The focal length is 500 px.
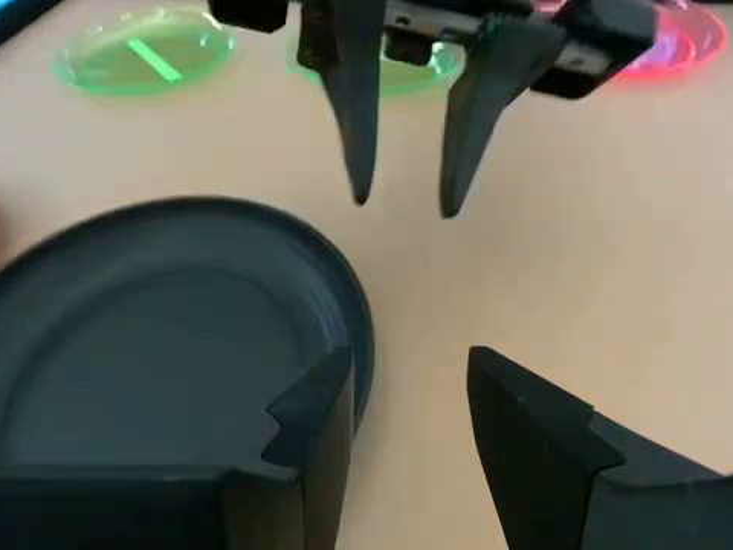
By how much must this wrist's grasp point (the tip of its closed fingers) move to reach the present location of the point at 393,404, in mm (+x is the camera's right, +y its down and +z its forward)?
(2, 36, 105)

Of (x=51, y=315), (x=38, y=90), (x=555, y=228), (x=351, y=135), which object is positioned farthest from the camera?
(x=38, y=90)

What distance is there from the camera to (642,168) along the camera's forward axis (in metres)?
0.311

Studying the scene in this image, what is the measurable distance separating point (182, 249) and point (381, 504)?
0.167m

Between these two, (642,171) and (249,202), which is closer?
(249,202)

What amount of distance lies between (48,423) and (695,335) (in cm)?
29.7

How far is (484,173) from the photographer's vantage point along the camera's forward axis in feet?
1.032

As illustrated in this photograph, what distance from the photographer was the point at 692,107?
35.3cm

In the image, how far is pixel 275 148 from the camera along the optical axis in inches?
13.43

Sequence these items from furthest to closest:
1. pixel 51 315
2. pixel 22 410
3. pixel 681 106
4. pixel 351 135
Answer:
pixel 681 106
pixel 51 315
pixel 22 410
pixel 351 135

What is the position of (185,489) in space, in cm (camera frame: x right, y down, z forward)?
(-1.3, 1.5, 3.4)

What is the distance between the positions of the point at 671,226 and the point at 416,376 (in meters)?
0.174

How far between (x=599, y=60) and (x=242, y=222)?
0.185m

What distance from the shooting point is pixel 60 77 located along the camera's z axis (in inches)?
16.80

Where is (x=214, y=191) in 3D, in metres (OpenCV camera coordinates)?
(-0.097, -0.053, 0.313)

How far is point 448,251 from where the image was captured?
272 millimetres

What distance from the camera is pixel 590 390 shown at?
0.215 meters

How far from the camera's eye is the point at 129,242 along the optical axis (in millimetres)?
265

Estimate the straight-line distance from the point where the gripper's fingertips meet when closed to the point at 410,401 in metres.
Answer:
0.112

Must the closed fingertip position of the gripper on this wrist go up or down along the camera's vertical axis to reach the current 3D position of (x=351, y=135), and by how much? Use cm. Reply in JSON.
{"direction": "up", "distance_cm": 7.4}

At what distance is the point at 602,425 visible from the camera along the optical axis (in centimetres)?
7.0

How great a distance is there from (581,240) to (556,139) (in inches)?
3.76

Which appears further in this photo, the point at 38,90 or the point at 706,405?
the point at 38,90

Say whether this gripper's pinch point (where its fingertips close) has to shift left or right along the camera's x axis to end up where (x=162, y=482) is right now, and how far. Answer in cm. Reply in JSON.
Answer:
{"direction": "left", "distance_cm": 2.4}

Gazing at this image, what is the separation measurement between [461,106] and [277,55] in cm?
29.0

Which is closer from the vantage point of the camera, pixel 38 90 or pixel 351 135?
pixel 351 135

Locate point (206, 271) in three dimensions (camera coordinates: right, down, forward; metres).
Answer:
(-0.086, -0.002, 0.265)
